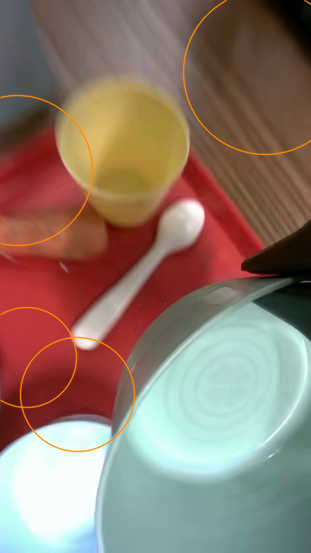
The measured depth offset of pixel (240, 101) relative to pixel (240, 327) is fifteen centimetres.
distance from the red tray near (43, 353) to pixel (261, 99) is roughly thirty-one centimetres
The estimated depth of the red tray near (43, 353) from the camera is twenty-two centimetres.
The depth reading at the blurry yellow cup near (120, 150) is twenty centimetres.
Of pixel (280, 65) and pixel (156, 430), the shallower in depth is pixel (156, 430).
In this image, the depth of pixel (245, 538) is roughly eleven centimetres.
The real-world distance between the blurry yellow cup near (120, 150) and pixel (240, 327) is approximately sixteen centimetres.
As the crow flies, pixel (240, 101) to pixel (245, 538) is thirty-two centimetres.
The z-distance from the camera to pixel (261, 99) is twenty-eight centimetres.
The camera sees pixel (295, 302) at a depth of six centimetres.
